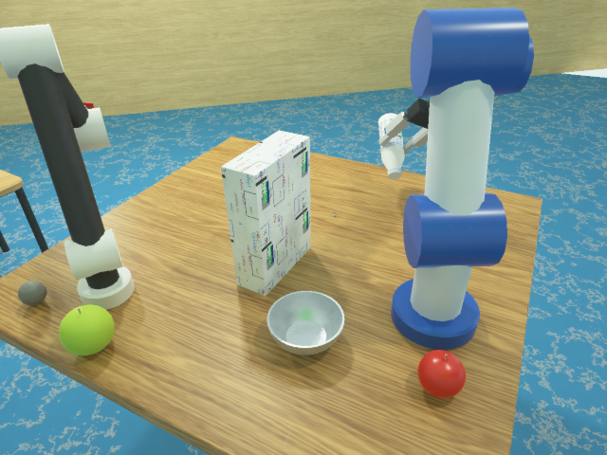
| closer: the bottle at (392, 149) or the box at (268, 209) | The box. |
| estimated 3D distance, the bowl at (305, 321) to the box at (268, 209) | 19.3 cm. |
| which nearer the bowl at (305, 321) or the point at (511, 186) | The bowl at (305, 321). |
| depth to the point at (467, 332) | 65.4 cm. |
| more distant of the ball at (32, 293) / the point at (216, 195) | The point at (216, 195). |
| range delta the point at (285, 140) minus the point at (323, 402) | 14.4 cm. |
| the point at (419, 377) z-depth | 59.3 cm. |
